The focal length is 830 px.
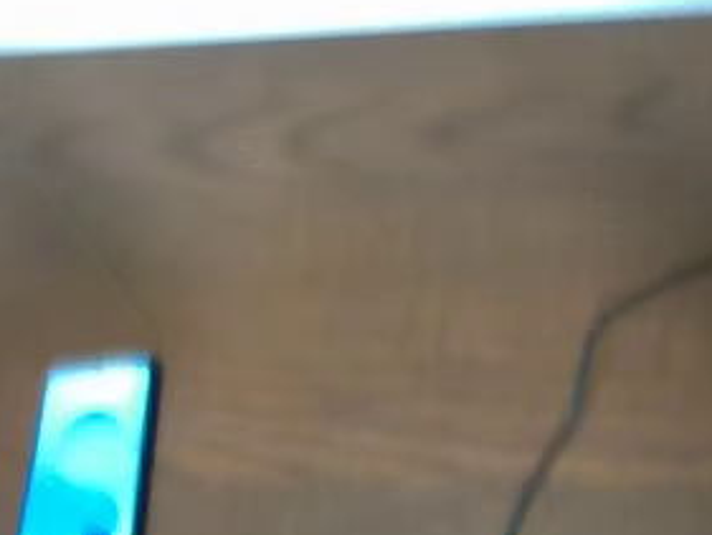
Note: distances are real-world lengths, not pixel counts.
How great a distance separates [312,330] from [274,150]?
0.152m

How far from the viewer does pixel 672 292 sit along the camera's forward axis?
47.7cm

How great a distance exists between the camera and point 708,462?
0.424 m

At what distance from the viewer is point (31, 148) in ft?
2.254

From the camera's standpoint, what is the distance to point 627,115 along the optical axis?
549 millimetres

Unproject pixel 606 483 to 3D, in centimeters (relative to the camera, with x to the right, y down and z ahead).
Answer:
(13.9, 12.0, 43.6)

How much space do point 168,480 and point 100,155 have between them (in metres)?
0.268

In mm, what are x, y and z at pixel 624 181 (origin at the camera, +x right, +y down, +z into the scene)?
(178, -57, 524)

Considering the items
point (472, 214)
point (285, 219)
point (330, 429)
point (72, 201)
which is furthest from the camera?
point (72, 201)

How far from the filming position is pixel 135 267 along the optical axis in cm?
60.2

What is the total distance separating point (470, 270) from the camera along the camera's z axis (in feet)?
1.725

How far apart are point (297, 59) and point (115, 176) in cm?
16.0

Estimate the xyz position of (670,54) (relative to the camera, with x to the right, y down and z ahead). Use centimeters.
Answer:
(22.5, -15.3, 56.3)

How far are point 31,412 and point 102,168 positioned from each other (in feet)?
0.619

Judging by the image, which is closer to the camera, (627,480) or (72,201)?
(627,480)

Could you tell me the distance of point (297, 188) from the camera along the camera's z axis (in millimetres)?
597

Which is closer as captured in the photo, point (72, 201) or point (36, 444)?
point (36, 444)

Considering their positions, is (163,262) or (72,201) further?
(72,201)

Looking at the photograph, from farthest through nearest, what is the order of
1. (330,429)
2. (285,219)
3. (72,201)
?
(72,201), (285,219), (330,429)

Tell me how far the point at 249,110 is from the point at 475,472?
1.083ft

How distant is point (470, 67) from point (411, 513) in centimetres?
32.6

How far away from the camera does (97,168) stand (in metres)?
0.658

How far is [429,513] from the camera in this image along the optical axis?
45.8 cm
